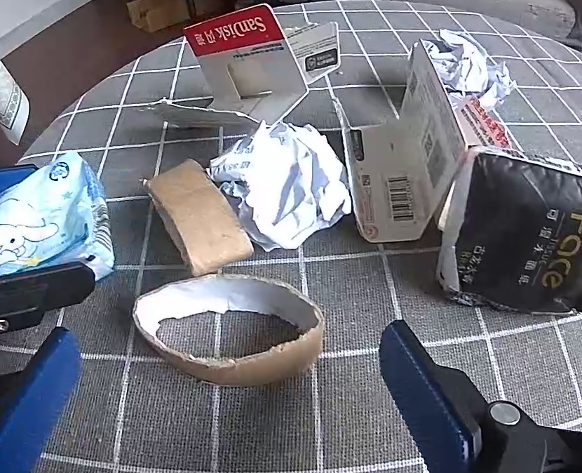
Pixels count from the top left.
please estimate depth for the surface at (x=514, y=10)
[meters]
~0.802 meters
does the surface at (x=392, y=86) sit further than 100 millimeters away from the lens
Yep
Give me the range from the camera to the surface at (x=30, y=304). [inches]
~4.7 inches
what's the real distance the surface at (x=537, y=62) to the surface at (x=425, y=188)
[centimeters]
~20.3 centimeters
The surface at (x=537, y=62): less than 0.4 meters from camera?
Yep
